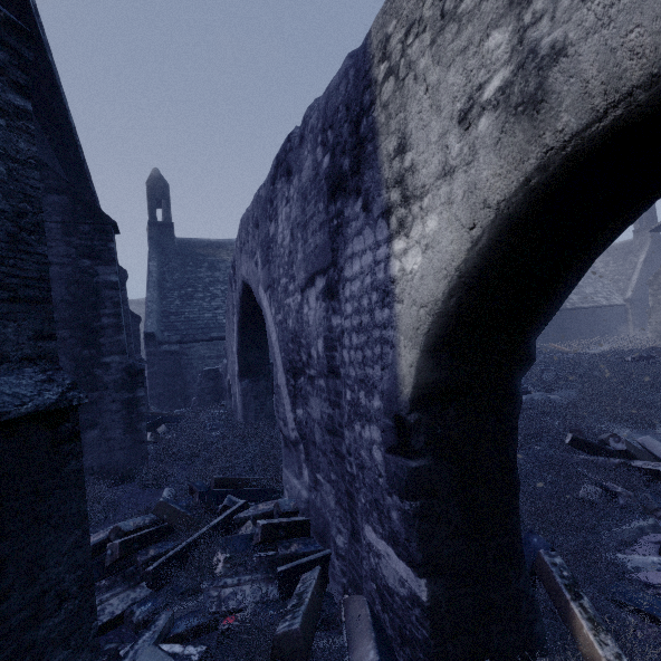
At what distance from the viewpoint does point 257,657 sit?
7.84 ft

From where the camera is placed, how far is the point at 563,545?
3314mm

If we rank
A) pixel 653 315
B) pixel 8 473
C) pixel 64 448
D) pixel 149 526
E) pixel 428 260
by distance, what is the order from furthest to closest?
pixel 653 315 > pixel 149 526 > pixel 64 448 > pixel 8 473 > pixel 428 260

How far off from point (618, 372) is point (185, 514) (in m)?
13.5

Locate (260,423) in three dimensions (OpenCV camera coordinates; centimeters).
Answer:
(-177, 235, 914)

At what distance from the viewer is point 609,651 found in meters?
2.17

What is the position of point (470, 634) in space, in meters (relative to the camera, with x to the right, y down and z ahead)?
(0.78, 1.68, 2.03)

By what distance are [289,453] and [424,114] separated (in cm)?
418

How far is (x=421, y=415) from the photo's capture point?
2007mm

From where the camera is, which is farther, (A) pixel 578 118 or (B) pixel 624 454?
(B) pixel 624 454

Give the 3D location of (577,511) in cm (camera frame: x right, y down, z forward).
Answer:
(258, 189, 380)

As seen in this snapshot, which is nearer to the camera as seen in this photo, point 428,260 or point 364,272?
point 428,260

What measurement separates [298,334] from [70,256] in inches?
218

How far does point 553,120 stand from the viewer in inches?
41.4

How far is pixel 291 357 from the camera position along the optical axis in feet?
13.2

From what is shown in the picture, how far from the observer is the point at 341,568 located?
3123 mm

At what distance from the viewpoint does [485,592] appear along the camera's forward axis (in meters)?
2.08

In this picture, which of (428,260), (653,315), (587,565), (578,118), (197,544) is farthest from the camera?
(653,315)

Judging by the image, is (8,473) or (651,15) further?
(8,473)

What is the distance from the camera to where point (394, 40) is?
178cm

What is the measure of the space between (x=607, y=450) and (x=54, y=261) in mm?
9810

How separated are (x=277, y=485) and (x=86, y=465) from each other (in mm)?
3857

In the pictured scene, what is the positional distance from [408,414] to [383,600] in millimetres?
1421
